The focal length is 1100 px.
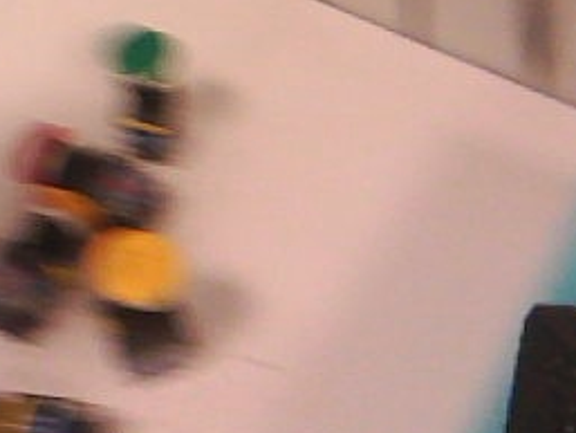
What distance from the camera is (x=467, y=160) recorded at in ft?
2.075

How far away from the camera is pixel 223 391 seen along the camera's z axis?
54.1 centimetres

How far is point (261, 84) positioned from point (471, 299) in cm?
18.4

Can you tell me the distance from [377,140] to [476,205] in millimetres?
67

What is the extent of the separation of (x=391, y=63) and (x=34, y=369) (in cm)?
28.4

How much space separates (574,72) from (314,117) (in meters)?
0.146

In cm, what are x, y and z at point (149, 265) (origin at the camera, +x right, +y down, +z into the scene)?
(-6.3, 2.2, 49.8)

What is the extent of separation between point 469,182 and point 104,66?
0.754ft

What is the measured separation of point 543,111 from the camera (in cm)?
65.4

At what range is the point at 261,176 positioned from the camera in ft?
2.048

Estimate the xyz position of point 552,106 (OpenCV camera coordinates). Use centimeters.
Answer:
(15.2, -6.4, 65.6)

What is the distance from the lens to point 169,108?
60.5 centimetres

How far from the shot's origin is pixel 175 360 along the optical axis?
54.2 cm

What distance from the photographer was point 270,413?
534 mm

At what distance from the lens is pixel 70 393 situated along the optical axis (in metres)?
0.537

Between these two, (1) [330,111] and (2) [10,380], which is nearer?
(2) [10,380]

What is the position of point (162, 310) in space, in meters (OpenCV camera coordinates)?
(-0.059, 0.044, 0.518)

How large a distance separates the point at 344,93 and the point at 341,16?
65mm

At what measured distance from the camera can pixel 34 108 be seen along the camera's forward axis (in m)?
0.649
